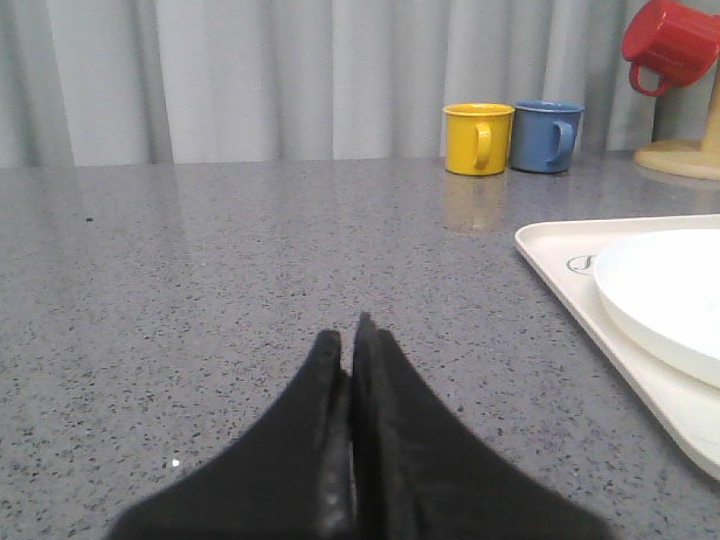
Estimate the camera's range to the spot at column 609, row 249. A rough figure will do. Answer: 14 in
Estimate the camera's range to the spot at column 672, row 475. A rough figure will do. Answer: 9 in
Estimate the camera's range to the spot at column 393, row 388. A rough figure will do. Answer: 4 in
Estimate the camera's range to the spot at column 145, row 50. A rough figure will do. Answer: 26 in
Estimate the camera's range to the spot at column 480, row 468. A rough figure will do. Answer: 3 in
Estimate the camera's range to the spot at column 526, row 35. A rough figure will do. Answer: 27 in
